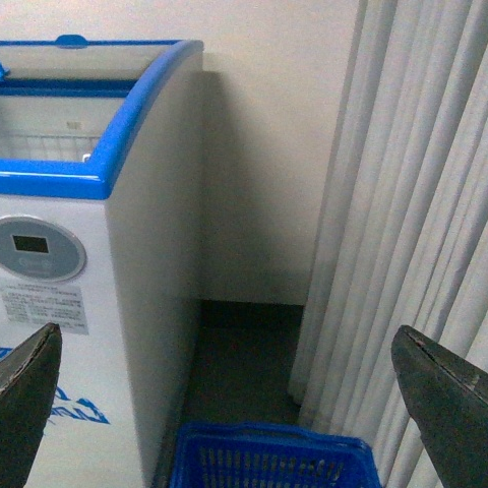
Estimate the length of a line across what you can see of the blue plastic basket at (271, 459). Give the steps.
Real span ~ 32.7 cm
Opposite edges: (175, 454), (372, 454)
Span in the image = 372 - 175 = 197 px
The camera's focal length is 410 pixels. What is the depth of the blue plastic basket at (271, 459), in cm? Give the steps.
Depth = focal length * real span / span in the image = 410 * 32.7 / 197 = 68.1 cm
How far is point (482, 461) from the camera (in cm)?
7.3
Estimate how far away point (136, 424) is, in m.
0.541
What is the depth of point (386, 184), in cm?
59.2
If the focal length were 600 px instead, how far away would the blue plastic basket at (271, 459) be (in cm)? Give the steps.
Depth = focal length * real span / span in the image = 600 * 32.7 / 197 = 99.6 cm
